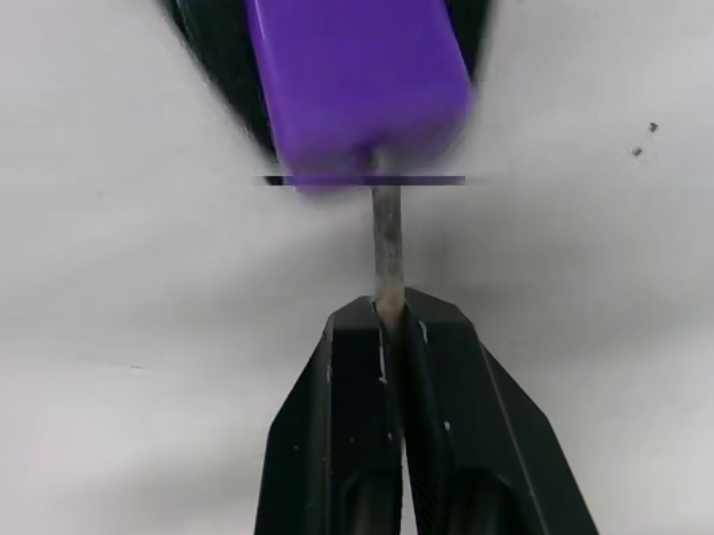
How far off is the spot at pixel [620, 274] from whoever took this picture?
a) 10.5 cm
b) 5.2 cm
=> a)
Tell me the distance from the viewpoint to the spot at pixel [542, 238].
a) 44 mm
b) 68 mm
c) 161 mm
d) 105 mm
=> d)
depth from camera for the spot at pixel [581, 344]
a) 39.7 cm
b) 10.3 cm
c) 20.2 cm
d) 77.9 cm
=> b)
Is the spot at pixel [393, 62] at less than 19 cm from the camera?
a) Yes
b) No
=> a)
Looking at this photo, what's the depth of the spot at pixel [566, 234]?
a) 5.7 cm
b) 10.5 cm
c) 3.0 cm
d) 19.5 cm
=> b)
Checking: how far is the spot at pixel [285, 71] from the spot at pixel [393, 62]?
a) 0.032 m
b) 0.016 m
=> b)
